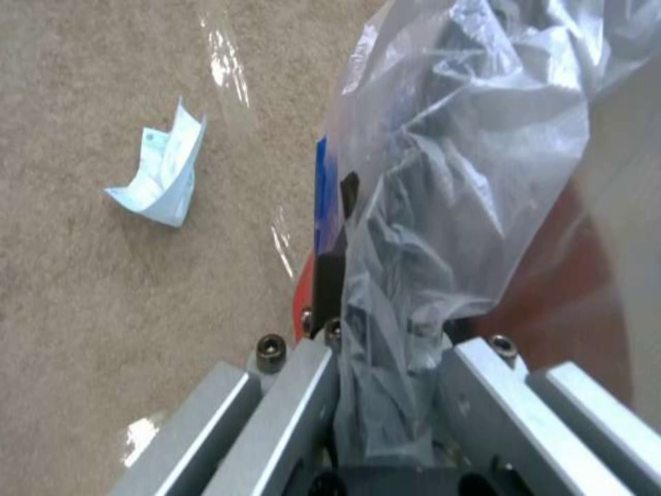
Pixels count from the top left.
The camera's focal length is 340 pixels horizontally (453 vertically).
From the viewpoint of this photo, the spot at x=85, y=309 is 13 inches away.
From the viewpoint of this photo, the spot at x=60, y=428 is 12 inches away.
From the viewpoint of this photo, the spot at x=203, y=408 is 3 inches away.
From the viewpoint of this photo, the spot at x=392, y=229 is 3 inches away.
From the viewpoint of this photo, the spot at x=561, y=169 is 3 inches away.
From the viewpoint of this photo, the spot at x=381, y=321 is 3 inches away.
